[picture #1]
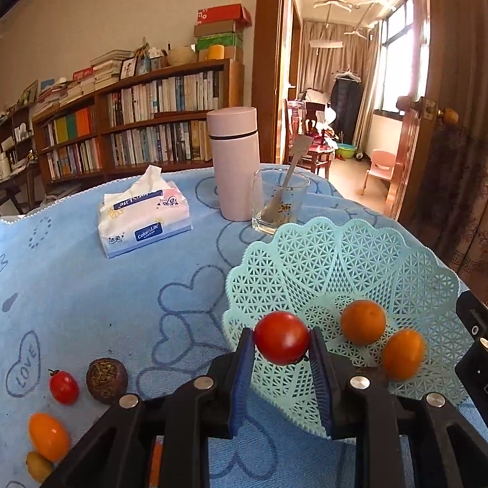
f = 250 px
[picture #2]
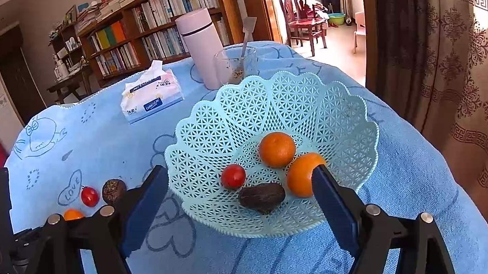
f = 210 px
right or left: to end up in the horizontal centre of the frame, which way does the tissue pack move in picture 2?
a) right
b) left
a)
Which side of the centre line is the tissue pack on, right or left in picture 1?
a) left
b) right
a)
